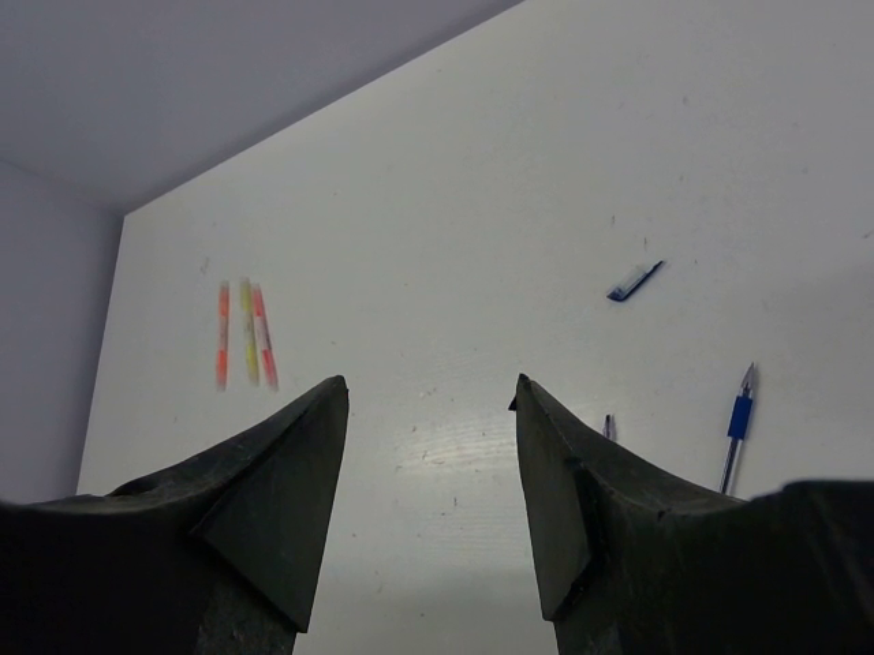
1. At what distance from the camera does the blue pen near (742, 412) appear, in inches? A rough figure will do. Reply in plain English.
Roughly 14 in.
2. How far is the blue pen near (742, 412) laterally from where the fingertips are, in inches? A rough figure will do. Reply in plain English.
8 in to the right.
